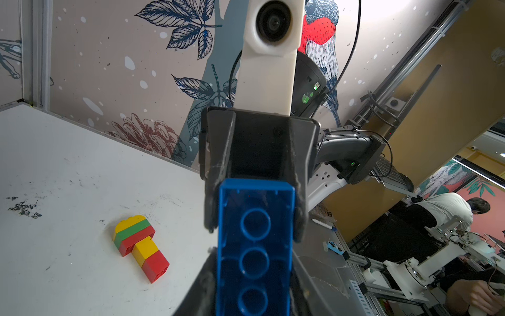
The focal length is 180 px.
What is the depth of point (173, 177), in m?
0.606
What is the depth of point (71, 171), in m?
0.442
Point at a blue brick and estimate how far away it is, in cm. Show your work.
Position in the image: (256, 203)
Edges: (218, 247), (292, 249)
Span in the image = sqrt((292 - 218)^2 + (249 - 247)^2) = 74 px
Actual span ≈ 3.2 cm
Distance from the camera = focal length * actual span / span in the image = 180 * 3.2 / 74 = 7.8 cm
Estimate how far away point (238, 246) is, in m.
0.078
